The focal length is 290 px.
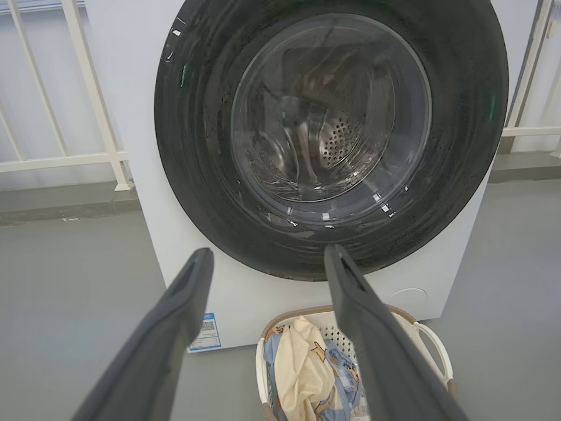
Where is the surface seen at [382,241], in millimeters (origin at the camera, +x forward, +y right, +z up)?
(451, 158, -49)

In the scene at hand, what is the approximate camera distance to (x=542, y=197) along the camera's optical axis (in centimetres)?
109.9

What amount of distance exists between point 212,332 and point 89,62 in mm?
928

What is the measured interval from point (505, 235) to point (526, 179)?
1.809 ft

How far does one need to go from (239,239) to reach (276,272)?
8.2 centimetres

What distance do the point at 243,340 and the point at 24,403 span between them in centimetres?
41.8

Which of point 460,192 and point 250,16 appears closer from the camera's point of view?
point 250,16

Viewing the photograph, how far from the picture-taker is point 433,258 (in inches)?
21.31

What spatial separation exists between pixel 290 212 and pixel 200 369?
366 millimetres

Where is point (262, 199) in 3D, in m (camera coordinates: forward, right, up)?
(0.442, -0.027, 0.016)

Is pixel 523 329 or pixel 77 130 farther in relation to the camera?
pixel 77 130

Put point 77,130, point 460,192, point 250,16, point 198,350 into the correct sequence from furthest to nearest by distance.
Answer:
point 77,130 → point 198,350 → point 460,192 → point 250,16

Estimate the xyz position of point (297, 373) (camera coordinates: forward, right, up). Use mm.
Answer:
(418, 24, -234)

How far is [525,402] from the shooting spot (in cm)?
47.9

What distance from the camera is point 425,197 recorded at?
0.431m

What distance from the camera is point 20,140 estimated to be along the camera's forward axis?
1.031m

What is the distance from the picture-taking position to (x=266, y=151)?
0.430 m

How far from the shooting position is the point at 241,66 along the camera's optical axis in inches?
13.53

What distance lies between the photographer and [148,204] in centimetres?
41.2

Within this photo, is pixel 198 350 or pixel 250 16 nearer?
pixel 250 16

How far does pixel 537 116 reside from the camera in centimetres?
125.4

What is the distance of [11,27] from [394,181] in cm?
124.0

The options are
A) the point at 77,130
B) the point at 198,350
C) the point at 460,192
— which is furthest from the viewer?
the point at 77,130
